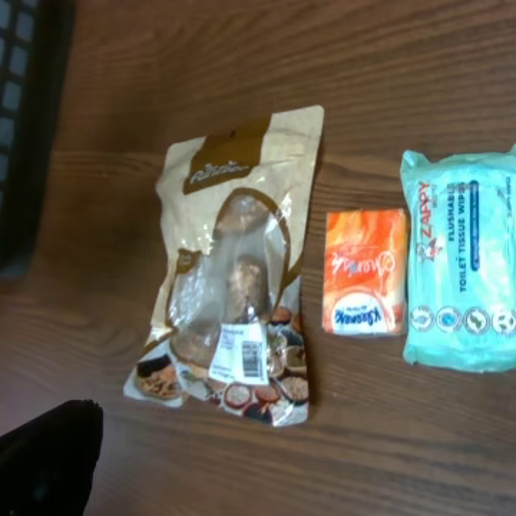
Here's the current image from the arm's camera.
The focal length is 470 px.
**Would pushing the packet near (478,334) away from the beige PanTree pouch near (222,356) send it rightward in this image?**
yes

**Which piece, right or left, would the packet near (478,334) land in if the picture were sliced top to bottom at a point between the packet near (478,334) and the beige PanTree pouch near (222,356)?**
right

